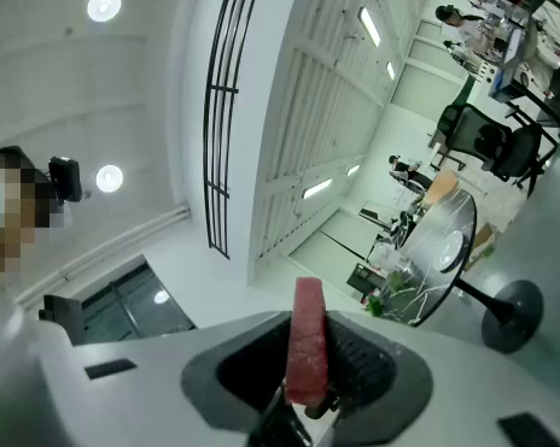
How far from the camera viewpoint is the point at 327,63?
6.846ft

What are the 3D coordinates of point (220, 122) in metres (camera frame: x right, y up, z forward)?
(-0.881, 1.433, 2.395)

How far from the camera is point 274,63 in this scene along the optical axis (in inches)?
55.19

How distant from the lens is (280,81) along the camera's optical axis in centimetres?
157.5

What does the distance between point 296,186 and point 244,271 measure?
192.1 cm

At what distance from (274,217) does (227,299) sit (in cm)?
179.9

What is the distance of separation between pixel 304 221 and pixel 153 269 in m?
3.749

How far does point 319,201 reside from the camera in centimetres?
504.0

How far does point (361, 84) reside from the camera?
9.873 feet

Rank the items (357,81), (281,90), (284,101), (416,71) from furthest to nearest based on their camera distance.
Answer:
(416,71), (357,81), (284,101), (281,90)

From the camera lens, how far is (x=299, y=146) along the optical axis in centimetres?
293.0

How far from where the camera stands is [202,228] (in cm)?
435.9

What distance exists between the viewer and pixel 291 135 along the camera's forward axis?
2605 millimetres

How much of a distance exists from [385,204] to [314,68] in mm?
5298

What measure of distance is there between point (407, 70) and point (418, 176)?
3877 millimetres

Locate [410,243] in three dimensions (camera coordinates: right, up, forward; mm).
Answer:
(785, -127, 928)

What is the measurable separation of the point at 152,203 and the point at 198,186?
1.177 meters

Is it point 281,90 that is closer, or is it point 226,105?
point 281,90

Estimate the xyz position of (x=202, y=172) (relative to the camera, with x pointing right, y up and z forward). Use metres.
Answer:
(-1.515, 0.967, 3.391)

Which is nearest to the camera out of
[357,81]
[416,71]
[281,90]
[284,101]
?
[281,90]

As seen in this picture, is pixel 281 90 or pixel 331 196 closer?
pixel 281 90

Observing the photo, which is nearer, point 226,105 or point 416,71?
point 226,105

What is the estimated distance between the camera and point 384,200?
230.31 inches
